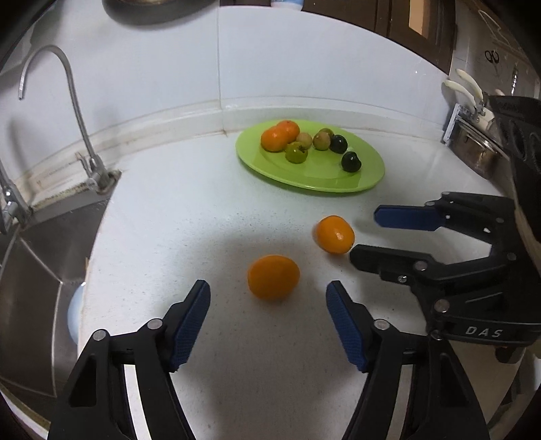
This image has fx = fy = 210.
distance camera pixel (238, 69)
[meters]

0.276 m

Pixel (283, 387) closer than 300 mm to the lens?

yes

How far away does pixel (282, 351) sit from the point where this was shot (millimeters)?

124 mm

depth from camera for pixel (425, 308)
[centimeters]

7.1 cm

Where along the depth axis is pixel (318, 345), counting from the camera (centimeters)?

12.7 cm

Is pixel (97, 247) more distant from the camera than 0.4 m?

no

